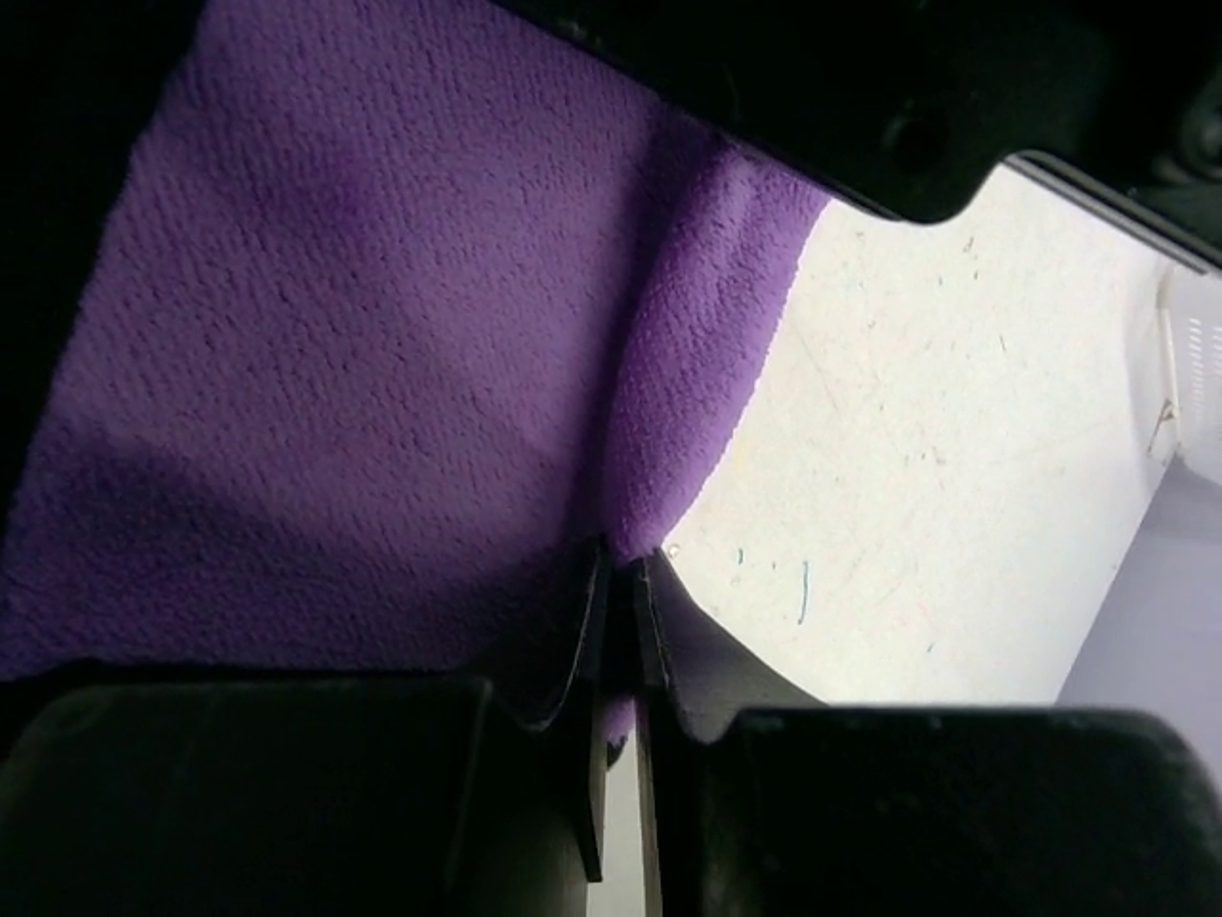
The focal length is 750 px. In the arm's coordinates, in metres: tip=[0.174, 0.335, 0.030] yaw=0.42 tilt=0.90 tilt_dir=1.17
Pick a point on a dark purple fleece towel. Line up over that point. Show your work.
Dark purple fleece towel: pixel (430, 306)
Where the gripper would land: (559, 532)
Gap right in the picture ≈ -0.025 m
Gap up in the picture ≈ 0.049 m
Picture right, in the arm's axes = (cos(yaw), sin(yaw)) = (cos(0.42), sin(0.42)) = (0.913, 0.408)
Picture up, in the arm's axes = (-sin(yaw), cos(yaw)) = (-0.408, 0.913)
Move = gap right · picture right + gap up · picture up = -0.025 · (0.913, 0.408) + 0.049 · (-0.408, 0.913) = (-0.043, 0.035) m
New position = tip + move = (0.174, 0.335) + (-0.043, 0.035) = (0.131, 0.370) m
Distance to move = √((-0.043)² + 0.035²) = 0.055 m
Lined up before moving (within 0.02 m)? 0.055 ≥ 0.02, so no
